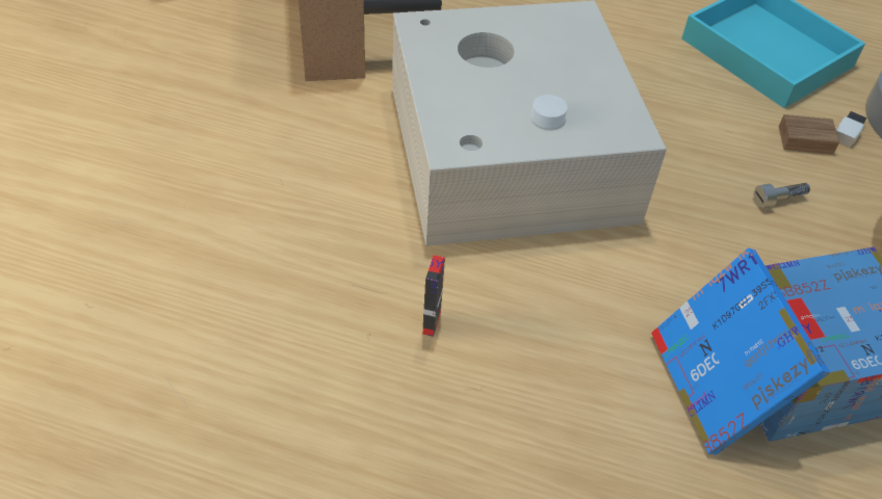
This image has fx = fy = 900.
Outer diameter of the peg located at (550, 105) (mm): 20
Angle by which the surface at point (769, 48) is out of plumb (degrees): 90
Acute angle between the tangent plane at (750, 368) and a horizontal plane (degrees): 59
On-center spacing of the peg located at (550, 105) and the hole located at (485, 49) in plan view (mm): 72
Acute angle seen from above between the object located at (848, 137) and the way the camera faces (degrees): 32
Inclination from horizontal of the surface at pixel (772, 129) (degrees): 0
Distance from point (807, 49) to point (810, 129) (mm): 108
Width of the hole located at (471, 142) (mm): 14
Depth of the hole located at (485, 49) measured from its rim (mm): 19
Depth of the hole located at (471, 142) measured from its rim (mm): 6
